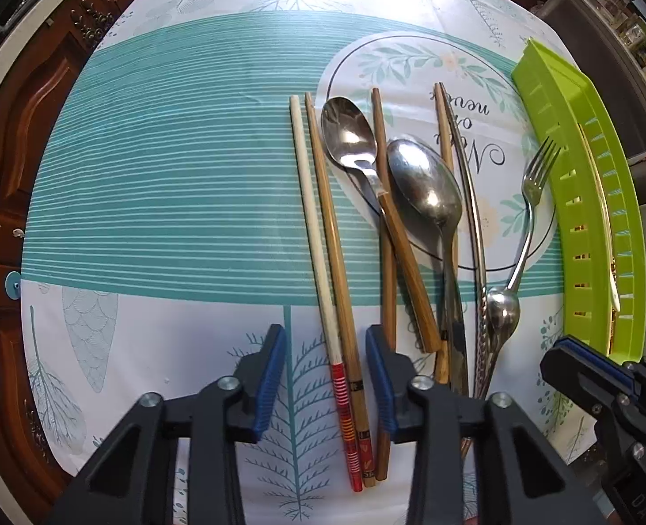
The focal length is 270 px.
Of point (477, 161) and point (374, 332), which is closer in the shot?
point (374, 332)

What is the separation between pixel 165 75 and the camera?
0.456 ft

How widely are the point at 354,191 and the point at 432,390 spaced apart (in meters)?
0.104

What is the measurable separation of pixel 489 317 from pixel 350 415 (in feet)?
0.313

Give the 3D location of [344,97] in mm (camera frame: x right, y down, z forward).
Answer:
(13, -102, 145)

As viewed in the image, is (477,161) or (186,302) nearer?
(186,302)

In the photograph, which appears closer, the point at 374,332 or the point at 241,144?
the point at 374,332

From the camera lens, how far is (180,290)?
5.06 inches

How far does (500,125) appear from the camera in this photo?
0.154 meters

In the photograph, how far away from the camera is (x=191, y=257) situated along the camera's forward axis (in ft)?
0.428

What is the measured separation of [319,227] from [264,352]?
0.067 m

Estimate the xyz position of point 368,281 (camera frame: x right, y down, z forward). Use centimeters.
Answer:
(2.3, 1.0, 13.6)

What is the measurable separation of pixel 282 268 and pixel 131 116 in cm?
15.6

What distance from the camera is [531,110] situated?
0.506 feet

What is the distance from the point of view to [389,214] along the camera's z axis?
12.7 cm

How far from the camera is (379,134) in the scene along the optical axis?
0.140 meters

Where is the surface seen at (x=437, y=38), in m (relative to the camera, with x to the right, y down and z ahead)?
(0.099, -0.195, 0.160)

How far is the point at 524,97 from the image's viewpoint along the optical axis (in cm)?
15.7

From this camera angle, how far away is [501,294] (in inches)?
5.34

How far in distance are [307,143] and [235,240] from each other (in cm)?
6.5

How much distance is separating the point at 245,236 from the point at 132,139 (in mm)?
110
